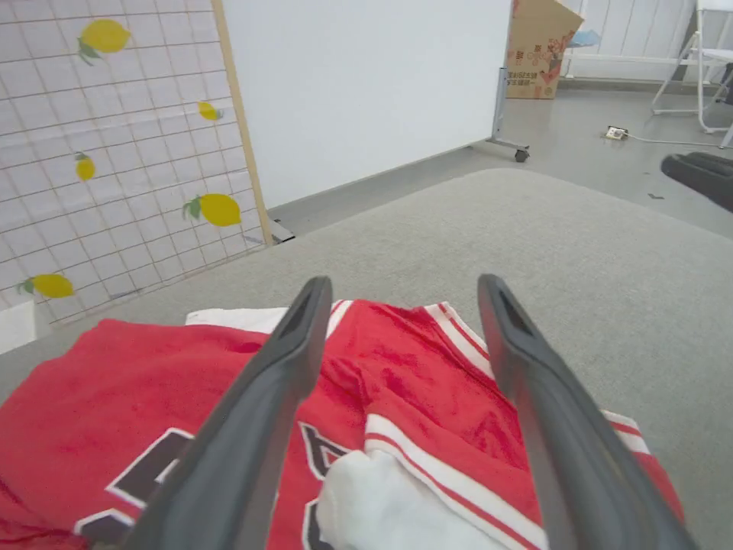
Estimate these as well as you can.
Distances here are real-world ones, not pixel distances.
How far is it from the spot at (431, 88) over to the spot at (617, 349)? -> 1.300m.
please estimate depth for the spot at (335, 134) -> 1.170m.
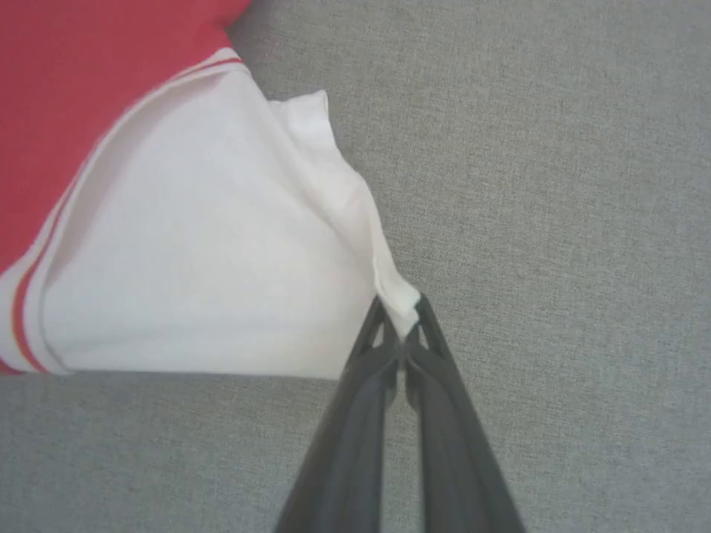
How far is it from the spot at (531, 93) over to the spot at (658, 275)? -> 0.127m.
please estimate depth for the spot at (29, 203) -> 0.201m.
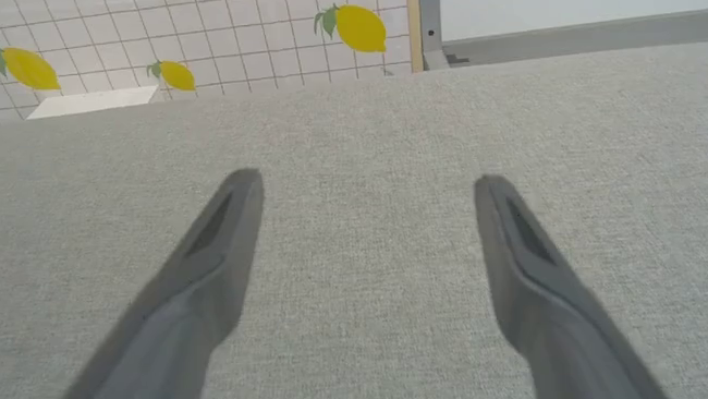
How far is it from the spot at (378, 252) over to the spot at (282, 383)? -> 0.073m.
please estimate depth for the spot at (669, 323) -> 0.215m.
